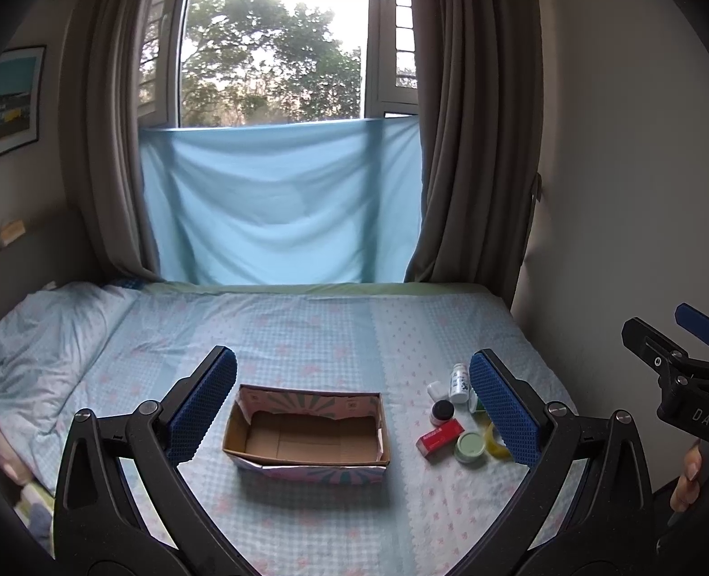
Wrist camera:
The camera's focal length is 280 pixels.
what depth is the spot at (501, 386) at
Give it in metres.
Its depth is about 0.09 m.

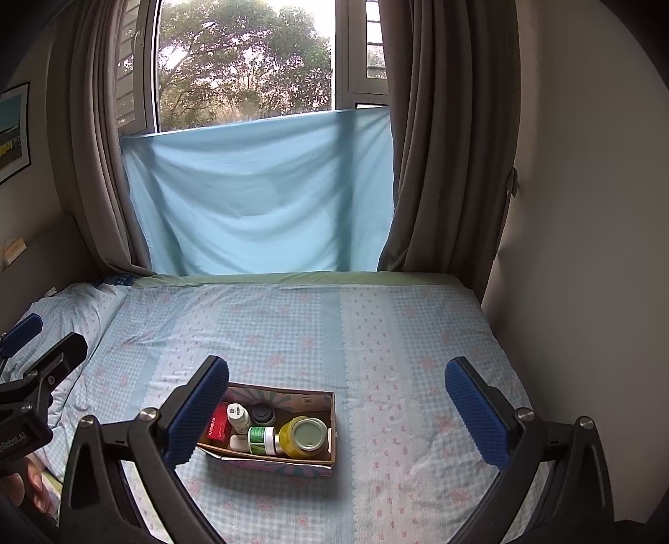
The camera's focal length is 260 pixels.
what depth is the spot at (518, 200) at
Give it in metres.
Its depth is about 0.74 m.

